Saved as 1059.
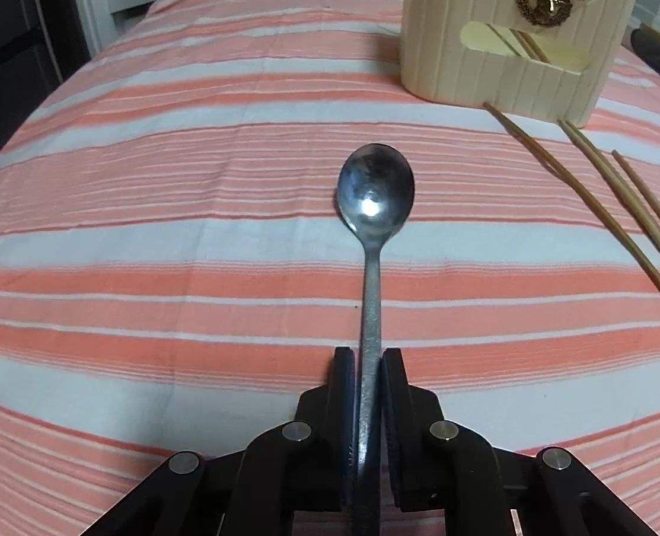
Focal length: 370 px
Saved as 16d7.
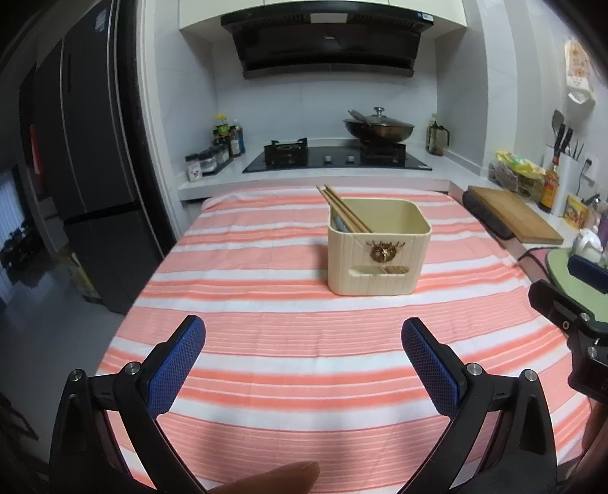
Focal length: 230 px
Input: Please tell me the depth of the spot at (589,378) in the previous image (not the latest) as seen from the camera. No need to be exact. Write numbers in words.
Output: Eleven centimetres
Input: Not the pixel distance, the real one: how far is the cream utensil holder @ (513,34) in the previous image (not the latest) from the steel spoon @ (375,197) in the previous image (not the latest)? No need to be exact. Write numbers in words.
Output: Sixteen centimetres
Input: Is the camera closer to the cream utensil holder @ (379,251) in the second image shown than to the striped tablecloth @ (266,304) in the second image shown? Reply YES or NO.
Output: YES
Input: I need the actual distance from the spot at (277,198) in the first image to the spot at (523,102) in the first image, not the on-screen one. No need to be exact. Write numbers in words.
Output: Nineteen centimetres
